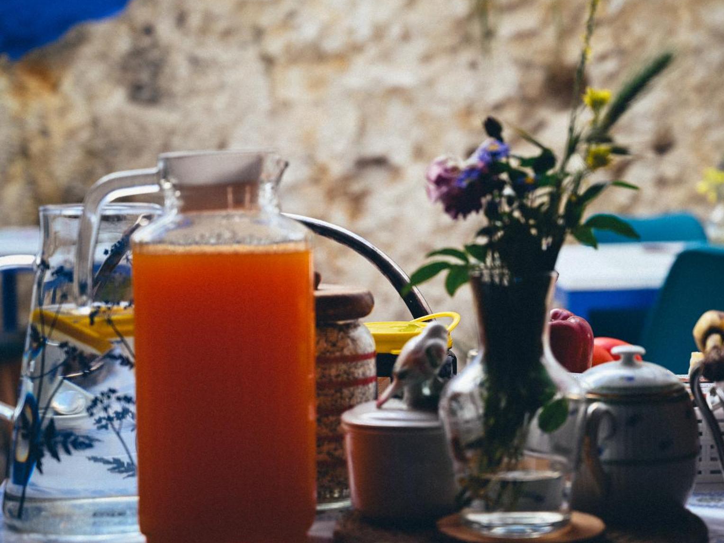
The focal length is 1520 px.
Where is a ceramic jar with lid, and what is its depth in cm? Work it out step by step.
Position in the image: (340, 381)
Endpoints: (330, 508), (346, 286)
Apparent span = √((346 − 330)² + (508 − 286)²) = 223 px
Physical span ≈ 15.0 cm
Distance from the camera = focal length × physical span / apparent span = 1520 × 15.0 / 223 = 102.2 cm
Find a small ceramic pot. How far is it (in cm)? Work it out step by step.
Position in the image: (635, 439)
Endpoints: (631, 521), (638, 348)
Apparent span = √((638 − 631)² + (521 − 348)²) = 173 px
Physical span ≈ 11.0 cm
Distance from the camera = focal length × physical span / apparent span = 1520 × 11.0 / 173 = 96.6 cm
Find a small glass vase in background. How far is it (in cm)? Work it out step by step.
Position in the image: (512, 413)
Endpoints: (505, 271), (514, 536)
Apparent span = √((514 − 505)² + (536 − 271)²) = 265 px
Physical span ≈ 16.0 cm
Distance from the camera = focal length × physical span / apparent span = 1520 × 16.0 / 265 = 91.8 cm
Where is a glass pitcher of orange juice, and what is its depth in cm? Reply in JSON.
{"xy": [221, 358], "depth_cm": 91.3}
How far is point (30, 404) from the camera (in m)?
0.983
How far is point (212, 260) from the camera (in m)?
0.913
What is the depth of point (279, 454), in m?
0.926
